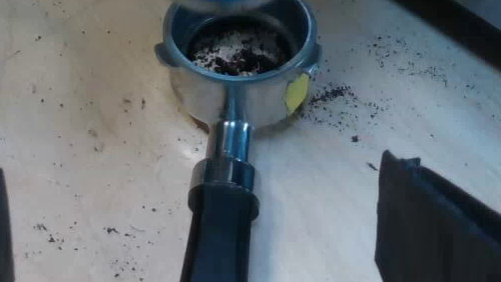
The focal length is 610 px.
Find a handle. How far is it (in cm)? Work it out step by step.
Location: (225, 208)
Edges: (188, 242), (248, 250)
Span in pixels = √((248 - 188)² + (250 - 242)²) = 61 px
Actual span ≈ 2.0 cm
Depth = focal length × actual span / span in pixels = 610 × 2.0 / 61 = 20.0 cm
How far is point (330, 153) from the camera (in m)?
0.249
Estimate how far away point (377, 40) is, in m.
0.282
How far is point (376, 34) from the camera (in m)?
0.284
